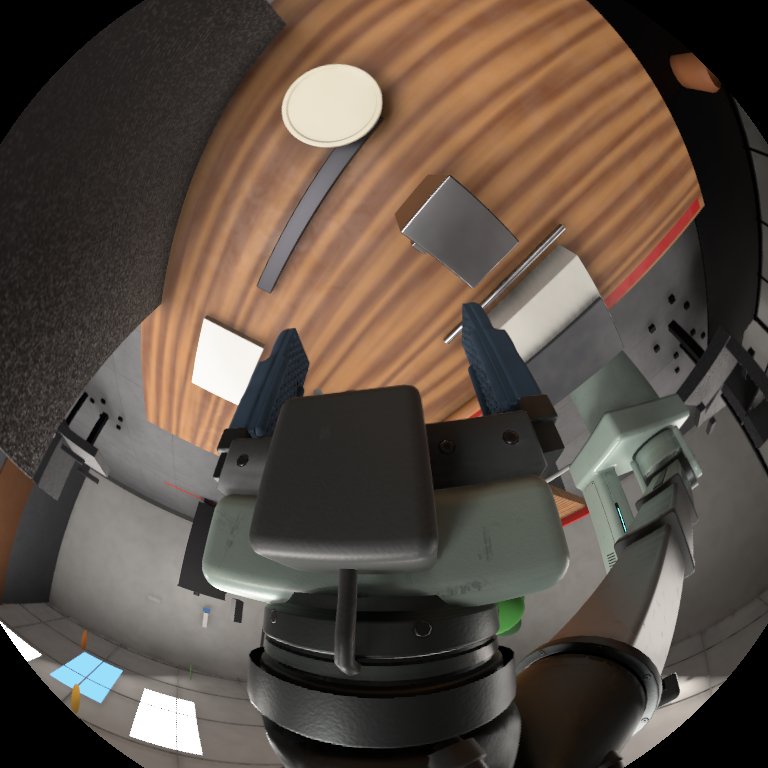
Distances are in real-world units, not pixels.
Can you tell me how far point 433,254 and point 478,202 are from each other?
0.06 metres

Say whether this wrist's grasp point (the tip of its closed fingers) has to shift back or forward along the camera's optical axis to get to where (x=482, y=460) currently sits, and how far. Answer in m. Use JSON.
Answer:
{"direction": "back", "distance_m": 0.092}

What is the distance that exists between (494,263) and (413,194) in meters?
0.11

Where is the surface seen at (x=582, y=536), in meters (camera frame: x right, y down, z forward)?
(3.354, 2.577, 3.238)

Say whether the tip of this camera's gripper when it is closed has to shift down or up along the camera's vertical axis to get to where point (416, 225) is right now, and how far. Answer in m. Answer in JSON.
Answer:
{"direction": "up", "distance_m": 0.089}

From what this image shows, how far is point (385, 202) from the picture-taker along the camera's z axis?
28.5cm

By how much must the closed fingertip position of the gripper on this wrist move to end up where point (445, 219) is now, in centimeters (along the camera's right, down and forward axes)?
(4.8, -9.4, 1.9)

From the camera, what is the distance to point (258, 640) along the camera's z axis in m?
3.11

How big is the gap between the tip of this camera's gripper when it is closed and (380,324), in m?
0.26

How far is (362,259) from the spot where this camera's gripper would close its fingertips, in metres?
0.23

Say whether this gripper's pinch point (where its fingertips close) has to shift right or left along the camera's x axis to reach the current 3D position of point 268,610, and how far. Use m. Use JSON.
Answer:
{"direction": "left", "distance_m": 0.024}

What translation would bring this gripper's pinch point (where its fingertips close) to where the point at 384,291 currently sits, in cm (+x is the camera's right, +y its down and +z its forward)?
(0.3, -10.2, 21.7)

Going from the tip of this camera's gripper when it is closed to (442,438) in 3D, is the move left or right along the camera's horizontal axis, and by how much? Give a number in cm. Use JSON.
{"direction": "right", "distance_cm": 1.8}

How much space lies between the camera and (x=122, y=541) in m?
2.69

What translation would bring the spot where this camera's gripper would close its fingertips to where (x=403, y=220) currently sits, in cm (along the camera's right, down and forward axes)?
(1.8, -10.3, 3.8)

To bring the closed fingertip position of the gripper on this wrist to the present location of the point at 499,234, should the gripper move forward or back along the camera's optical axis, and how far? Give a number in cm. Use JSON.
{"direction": "forward", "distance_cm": 2.4}

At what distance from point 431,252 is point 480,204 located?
0.06 m

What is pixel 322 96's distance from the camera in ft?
0.52

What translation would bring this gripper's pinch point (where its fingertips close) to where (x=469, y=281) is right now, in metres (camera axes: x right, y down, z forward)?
(0.074, -0.057, 0.054)

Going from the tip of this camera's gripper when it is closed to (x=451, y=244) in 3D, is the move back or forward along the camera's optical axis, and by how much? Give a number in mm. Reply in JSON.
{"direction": "forward", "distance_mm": 33}
